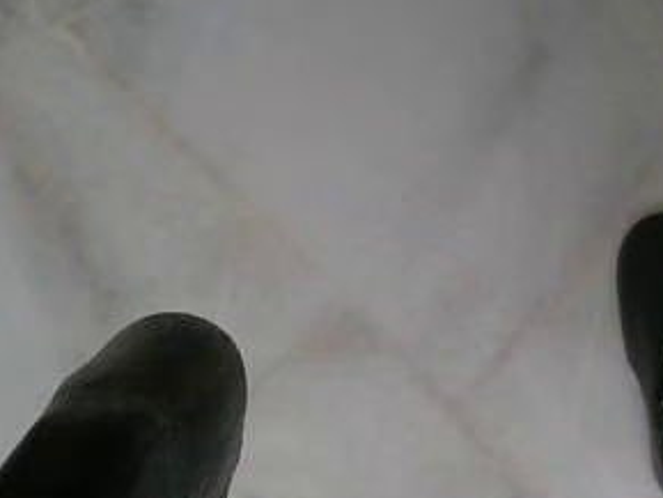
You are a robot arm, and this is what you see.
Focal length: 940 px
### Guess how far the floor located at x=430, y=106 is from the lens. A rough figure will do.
59cm

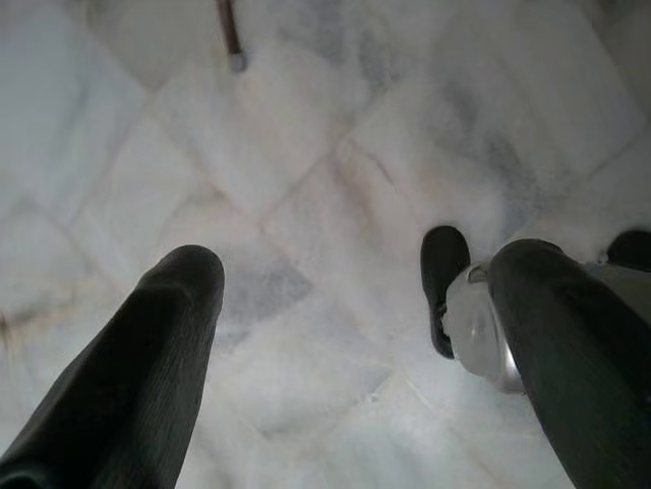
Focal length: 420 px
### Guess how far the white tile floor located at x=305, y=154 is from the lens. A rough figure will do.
61cm

